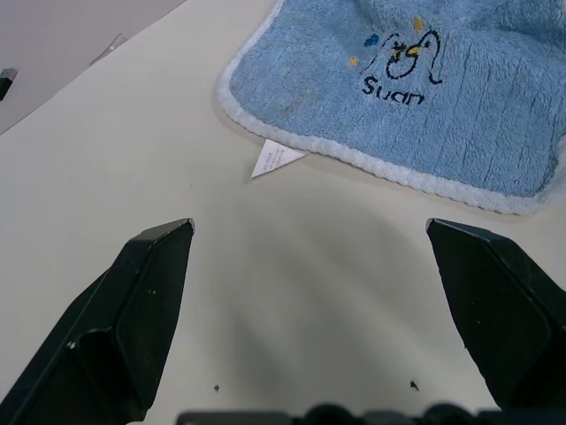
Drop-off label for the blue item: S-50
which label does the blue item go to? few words Label S-50
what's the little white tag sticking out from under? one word Towel
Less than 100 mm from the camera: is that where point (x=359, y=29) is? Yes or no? no
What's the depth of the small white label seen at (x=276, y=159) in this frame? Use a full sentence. The camera sees the small white label seen at (x=276, y=159) at a depth of 204 mm.
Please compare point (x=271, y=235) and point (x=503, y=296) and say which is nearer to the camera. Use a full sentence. Looking at point (x=271, y=235) and point (x=503, y=296), the camera sits closer to point (x=503, y=296).
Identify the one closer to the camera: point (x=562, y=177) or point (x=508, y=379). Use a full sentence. Looking at point (x=562, y=177) and point (x=508, y=379), the camera sits closer to point (x=508, y=379).
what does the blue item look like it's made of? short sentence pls It looks like it's made of soft, fluffy terry fabric.
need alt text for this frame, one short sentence A blue embroidered towel with a white edge lies on a pale surface in front of a dark gripper.
